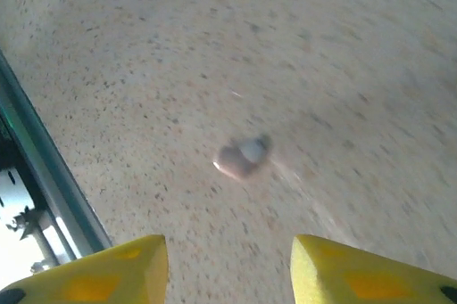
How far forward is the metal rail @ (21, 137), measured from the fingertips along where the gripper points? I'd say 0.217 m.
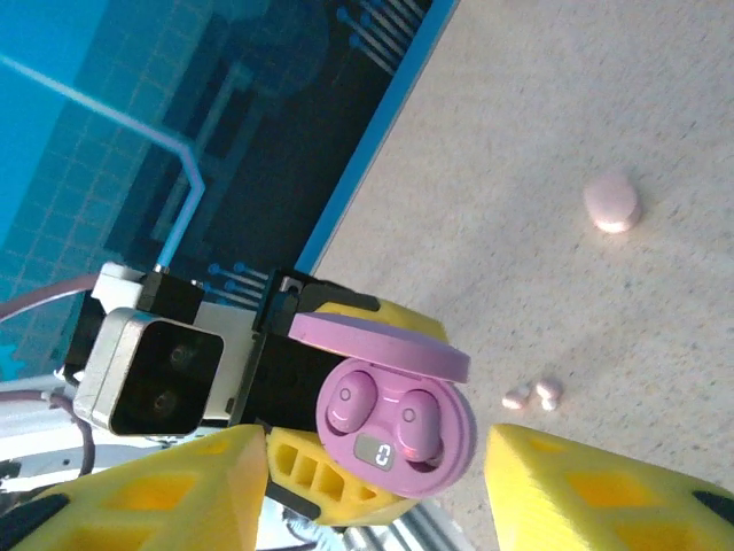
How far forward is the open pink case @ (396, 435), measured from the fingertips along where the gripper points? I'd say 0.039 m.
